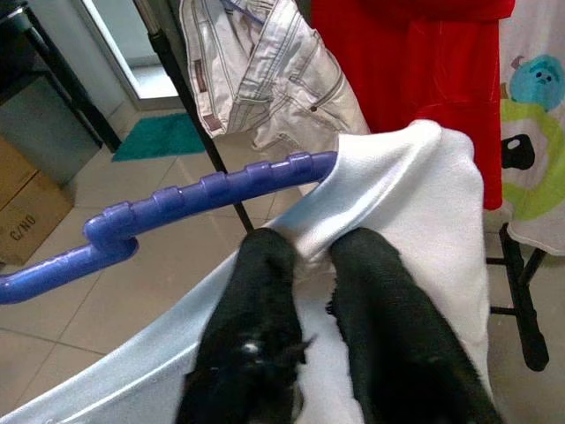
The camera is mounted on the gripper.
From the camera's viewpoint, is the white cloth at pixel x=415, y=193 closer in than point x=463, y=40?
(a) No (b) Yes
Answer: (b)
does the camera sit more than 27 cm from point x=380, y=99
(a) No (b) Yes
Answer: (b)
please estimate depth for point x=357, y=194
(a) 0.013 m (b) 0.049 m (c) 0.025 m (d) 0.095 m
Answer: (d)
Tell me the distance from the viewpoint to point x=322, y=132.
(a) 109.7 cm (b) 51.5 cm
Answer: (b)
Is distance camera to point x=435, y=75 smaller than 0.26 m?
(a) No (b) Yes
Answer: (a)
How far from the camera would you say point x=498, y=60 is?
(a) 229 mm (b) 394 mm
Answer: (b)
